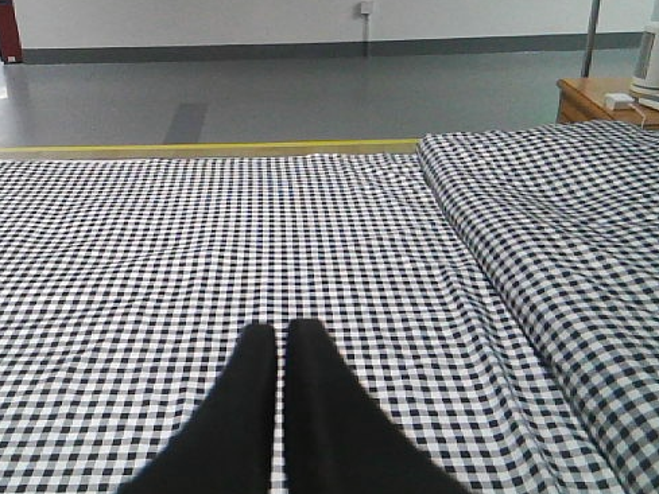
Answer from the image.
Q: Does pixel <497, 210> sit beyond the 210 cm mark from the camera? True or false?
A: False.
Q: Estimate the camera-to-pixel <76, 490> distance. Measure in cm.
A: 65.9
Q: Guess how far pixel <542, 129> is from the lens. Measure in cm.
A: 140.9
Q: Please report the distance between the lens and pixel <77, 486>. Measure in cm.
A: 66.2
